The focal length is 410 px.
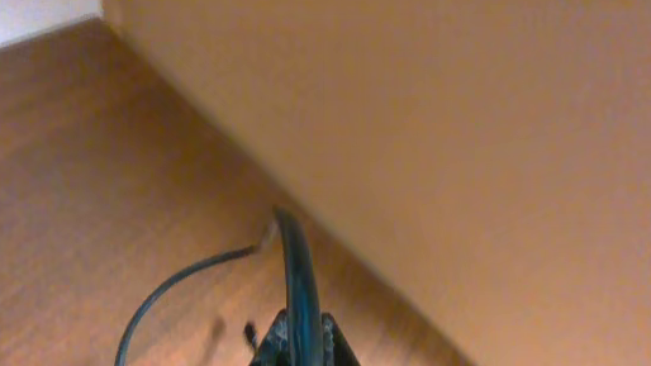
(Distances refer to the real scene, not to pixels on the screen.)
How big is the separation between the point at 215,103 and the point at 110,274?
0.857ft

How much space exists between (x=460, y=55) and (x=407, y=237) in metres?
0.229

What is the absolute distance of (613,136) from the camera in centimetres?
31.9

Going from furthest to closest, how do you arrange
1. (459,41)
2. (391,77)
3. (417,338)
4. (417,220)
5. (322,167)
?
(417,338) → (322,167) → (417,220) → (391,77) → (459,41)

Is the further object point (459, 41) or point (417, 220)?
point (417, 220)

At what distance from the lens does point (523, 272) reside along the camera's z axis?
1.413 feet

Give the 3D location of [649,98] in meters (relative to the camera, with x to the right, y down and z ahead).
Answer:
(0.226, -0.059, 0.294)

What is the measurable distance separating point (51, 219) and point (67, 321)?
118mm

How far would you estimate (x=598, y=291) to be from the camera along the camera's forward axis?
15.51 inches

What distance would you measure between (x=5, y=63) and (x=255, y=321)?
469mm

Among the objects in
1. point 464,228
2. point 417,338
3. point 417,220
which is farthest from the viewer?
point 417,338

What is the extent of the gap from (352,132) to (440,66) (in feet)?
0.412

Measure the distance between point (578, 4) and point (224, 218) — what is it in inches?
16.88

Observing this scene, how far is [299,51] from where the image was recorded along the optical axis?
1.441ft

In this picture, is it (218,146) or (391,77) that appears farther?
(218,146)

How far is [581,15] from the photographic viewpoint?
291mm

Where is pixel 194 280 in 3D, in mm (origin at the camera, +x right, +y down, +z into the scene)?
(-155, 115, 477)

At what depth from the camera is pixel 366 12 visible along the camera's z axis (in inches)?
14.77

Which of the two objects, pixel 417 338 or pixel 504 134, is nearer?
pixel 504 134

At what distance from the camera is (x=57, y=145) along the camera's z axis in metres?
0.495

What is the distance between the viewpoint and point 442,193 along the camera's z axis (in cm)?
43.5

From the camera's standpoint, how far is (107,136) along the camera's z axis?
0.529 m

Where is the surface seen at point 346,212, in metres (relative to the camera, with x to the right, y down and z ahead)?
(0.027, 0.038, 0.538)
